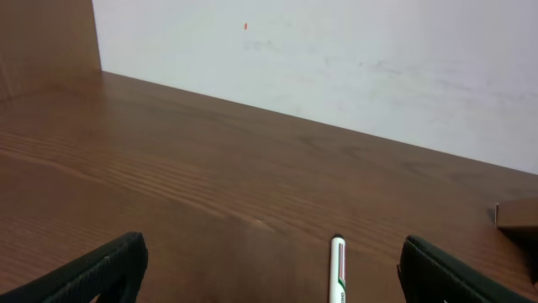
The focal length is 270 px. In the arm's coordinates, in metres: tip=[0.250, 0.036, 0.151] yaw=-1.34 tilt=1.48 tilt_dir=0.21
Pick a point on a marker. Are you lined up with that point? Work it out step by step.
Marker: at (337, 278)
Spot straight below the gripper: below the picture
Gap right in the picture ≈ 0.092 m
Gap up in the picture ≈ 0.101 m
Picture right, in the arm's axes = (cos(yaw), sin(yaw)) = (cos(-1.34), sin(-1.34)) = (0.229, -0.973)
Picture up, in the arm's axes = (-sin(yaw), cos(yaw)) = (0.973, 0.229)
Move = gap right · picture right + gap up · picture up = 0.092 · (0.229, -0.973) + 0.101 · (0.973, 0.229) = (0.119, -0.066) m
Goal = tip + move = (0.250, 0.036) + (0.119, -0.066) = (0.369, -0.030) m
Length of the move = √(0.119² + (-0.066)²) = 0.136 m
Lined up (within 0.02 m)? 0.136 ≥ 0.02, so no
